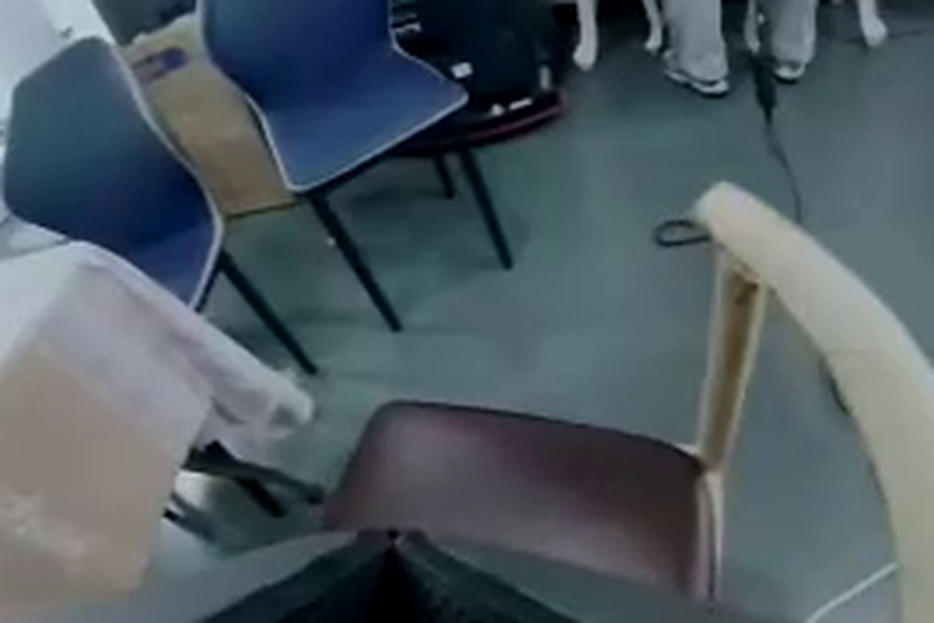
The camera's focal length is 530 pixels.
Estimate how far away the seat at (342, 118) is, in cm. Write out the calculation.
Physical span ≈ 39.3 cm
Endpoints: (277, 157), (431, 67)
Apparent span = √((431 − 277)² + (157 − 67)²) = 178 px
Distance from the camera = focal length × physical span / apparent span = 530 × 39.3 / 178 = 117.0 cm
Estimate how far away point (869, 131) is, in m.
1.056
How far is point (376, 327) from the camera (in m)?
1.237
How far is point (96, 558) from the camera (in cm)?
51.7
